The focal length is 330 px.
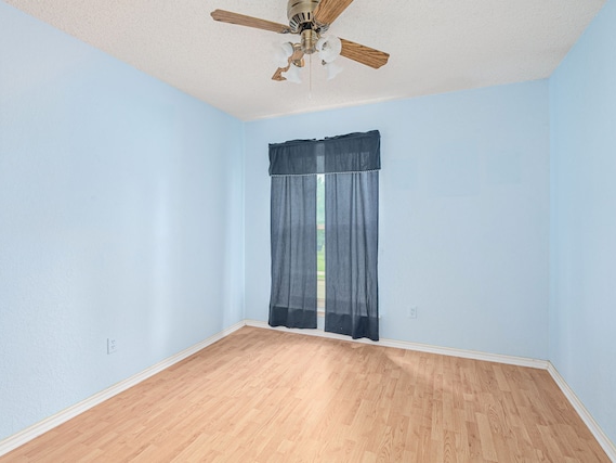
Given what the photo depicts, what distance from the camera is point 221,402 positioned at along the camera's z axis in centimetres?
240

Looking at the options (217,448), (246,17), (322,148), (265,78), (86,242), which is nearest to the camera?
(246,17)

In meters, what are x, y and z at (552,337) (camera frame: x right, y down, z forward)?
(2.08, 0.90, 2.84)

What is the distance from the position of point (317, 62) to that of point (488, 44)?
1.21m

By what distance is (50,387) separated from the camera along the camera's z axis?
2088mm

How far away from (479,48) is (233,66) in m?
1.83

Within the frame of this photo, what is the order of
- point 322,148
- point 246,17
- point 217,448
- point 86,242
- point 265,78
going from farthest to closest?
point 322,148 → point 265,78 → point 86,242 → point 217,448 → point 246,17

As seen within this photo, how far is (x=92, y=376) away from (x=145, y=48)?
7.70ft

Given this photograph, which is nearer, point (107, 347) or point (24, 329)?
point (24, 329)

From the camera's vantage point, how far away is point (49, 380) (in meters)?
2.08

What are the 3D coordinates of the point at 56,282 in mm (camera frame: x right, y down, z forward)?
(-1606, 325, 2127)

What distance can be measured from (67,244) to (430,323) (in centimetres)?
312

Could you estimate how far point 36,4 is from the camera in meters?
1.89

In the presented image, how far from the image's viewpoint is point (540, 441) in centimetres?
196

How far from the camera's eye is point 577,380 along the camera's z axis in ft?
7.54

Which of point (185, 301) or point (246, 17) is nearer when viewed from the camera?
point (246, 17)

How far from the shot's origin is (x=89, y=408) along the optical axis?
90.7 inches

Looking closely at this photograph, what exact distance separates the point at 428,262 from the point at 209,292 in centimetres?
227

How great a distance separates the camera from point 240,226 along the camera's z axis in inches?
161

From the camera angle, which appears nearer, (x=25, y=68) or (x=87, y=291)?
(x=25, y=68)

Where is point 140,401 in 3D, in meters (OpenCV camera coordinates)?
(-1.22, 1.23, 2.41)

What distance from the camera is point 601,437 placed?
192cm

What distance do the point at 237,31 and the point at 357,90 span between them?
135 cm
